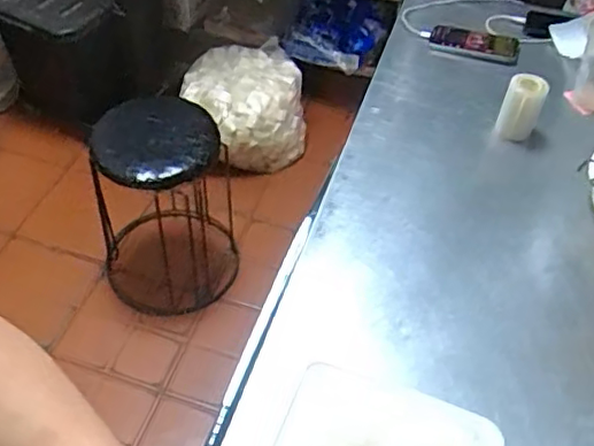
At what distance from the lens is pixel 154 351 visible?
64.21 inches

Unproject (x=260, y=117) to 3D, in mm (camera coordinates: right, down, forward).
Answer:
(-104, -296, 1862)

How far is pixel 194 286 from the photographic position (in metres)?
1.73

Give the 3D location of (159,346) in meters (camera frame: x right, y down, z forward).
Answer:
(-0.345, 0.309, 1.636)

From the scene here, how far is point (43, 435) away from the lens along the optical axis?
12.33 inches

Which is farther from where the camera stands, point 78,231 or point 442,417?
point 78,231

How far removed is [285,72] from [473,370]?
1.36 m

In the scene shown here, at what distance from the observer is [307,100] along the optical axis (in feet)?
7.22

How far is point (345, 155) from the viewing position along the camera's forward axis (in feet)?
3.11

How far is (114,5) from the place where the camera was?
1861mm

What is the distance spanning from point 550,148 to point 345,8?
4.040 ft

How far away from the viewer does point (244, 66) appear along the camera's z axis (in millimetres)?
1919

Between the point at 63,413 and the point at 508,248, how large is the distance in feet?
2.12

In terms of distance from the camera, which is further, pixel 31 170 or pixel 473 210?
pixel 31 170

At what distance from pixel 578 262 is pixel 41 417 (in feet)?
2.30

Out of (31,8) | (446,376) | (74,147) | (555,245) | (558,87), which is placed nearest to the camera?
(446,376)

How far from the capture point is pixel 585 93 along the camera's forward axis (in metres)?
1.06

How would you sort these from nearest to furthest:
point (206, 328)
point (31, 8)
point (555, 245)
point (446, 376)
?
point (446, 376), point (555, 245), point (206, 328), point (31, 8)

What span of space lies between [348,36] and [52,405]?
176.7cm

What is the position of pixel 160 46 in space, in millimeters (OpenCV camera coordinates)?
(-403, -520, 1937)

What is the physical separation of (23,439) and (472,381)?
50.2 cm

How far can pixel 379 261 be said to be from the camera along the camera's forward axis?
80.4cm

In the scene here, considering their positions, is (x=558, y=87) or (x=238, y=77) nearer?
(x=558, y=87)
